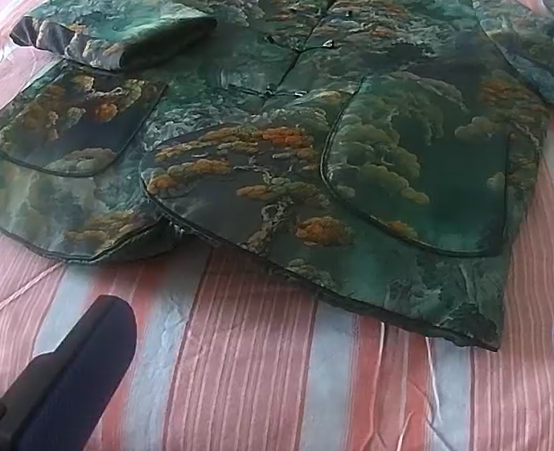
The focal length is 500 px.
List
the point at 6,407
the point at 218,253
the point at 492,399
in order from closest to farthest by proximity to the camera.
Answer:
the point at 6,407
the point at 492,399
the point at 218,253

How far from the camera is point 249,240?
0.851 ft

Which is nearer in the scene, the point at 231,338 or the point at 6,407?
the point at 6,407

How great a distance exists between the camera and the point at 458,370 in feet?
0.88

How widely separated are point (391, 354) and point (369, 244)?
68 mm

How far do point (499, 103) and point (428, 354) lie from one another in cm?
21.3

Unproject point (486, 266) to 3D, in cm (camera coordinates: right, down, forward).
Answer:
(11.8, 2.6, 26.6)

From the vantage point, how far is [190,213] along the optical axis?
259 millimetres

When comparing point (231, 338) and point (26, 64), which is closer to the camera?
point (231, 338)

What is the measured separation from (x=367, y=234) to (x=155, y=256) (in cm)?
14.4

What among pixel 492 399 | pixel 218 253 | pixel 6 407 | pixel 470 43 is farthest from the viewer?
pixel 470 43

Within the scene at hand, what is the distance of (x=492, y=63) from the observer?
41.4 cm

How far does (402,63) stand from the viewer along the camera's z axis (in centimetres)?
43.6

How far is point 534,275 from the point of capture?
29.9 centimetres

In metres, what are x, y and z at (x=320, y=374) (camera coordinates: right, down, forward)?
(0.023, 0.086, 0.277)

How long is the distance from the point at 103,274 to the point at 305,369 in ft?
0.49

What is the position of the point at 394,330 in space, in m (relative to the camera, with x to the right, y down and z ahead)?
(0.068, 0.064, 0.287)

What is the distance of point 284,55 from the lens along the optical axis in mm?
471

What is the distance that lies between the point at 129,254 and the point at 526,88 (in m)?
0.36

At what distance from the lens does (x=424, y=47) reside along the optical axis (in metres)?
0.46

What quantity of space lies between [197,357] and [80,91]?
0.29 metres

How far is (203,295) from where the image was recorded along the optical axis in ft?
1.02
